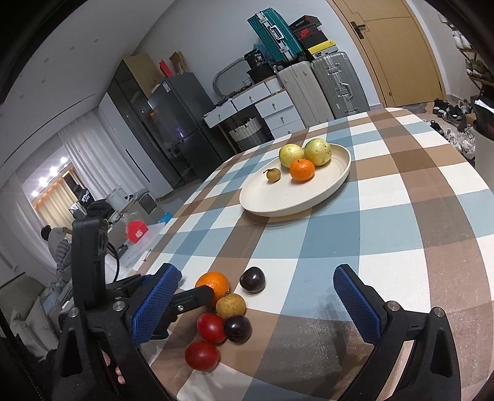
The small dark fruit near x=253, y=280 less wide than 10 millimetres? no
Quick one: is the small orange near x=302, y=169 under 60 millimetres wide? yes
How far away from the viewer does the small dark fruit near x=253, y=280 sit? No need to be exact. Don't use digits. one hundred eighty millimetres
What is the direct line distance between the small orange near x=302, y=169 and the brown fruit near x=232, y=304? No need to be exact. Don't use digits. two hundred twenty-two millimetres
Say which is nearer to the lens: the cream plate or the brown fruit near x=232, y=304. the brown fruit
Camera distance of the small orange near x=302, y=169? No need to be exact. Don't use digits. two hundred eighty-nine millimetres
